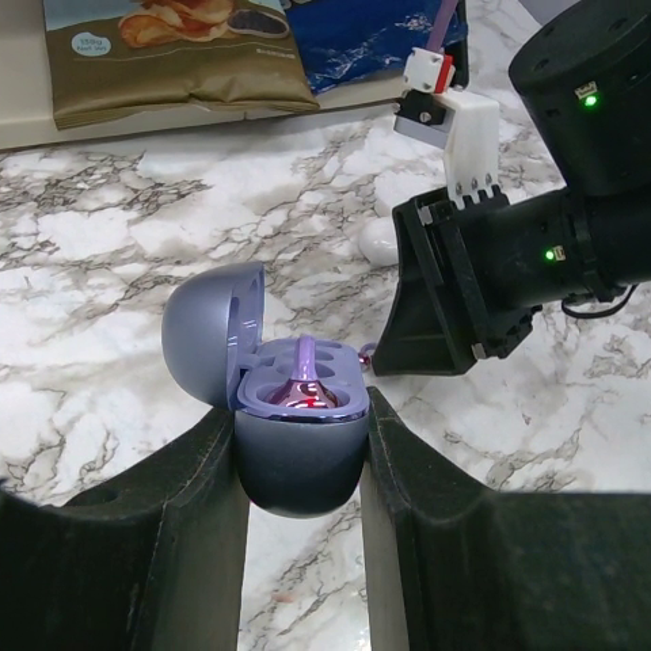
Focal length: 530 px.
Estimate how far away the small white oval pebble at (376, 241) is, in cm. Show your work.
Real size ~ 3.5 cm
Edge pixels: (375, 221), (379, 265)
Apparent size = sqrt((379 - 375)**2 + (265 - 221)**2) = 44 px
Depth = focal length * real size / apparent size = 530 * 3.5 / 44 = 42.2 cm
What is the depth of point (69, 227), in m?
0.361
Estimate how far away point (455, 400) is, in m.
0.389
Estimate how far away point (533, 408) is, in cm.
40.8
